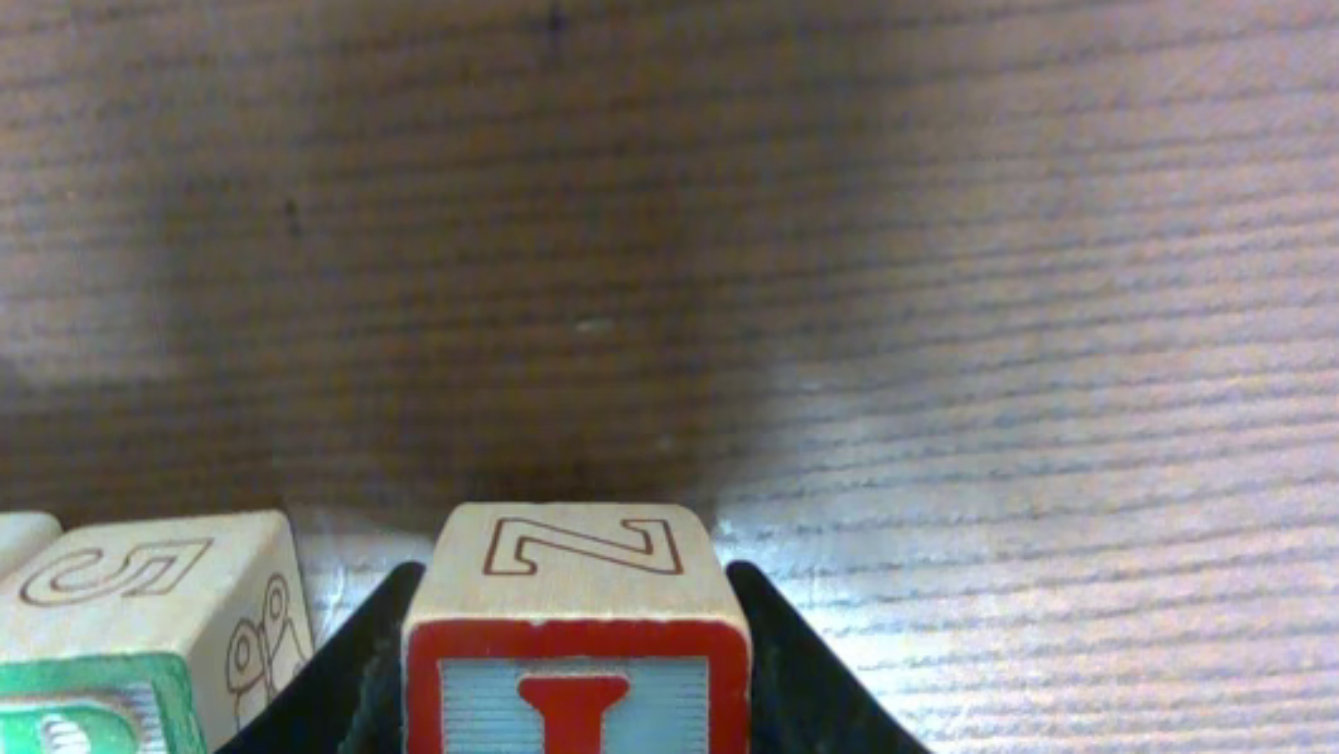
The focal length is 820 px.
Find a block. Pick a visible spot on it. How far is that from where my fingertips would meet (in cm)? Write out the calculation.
Where the fingertips would meet: pixel (552, 613), depth ≈ 9.5 cm
Block: pixel (573, 624), depth ≈ 7.1 cm
Forward = object depth - fingertip depth = 7.1 - 9.5 = -2.4 cm
Right of the fingertips ≈ 0.2 cm
Down from the fingertips ≈ -0.8 cm
Distance = sqrt(forward^2 + right^2 + down^2) = sqrt((-2.4)^2 + 0.2^2 + (-0.8)^2) = 2.5 cm
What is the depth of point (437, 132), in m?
0.096
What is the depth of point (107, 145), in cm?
9.6
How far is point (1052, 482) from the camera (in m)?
0.105
